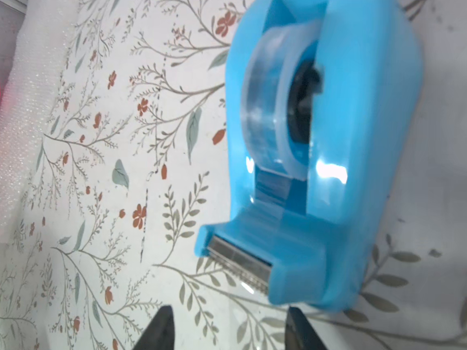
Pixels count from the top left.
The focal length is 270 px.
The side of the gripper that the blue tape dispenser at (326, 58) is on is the right.
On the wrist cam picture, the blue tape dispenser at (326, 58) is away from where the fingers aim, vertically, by 8.0 cm up.
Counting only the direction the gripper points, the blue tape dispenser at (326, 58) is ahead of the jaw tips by 1.6 cm.
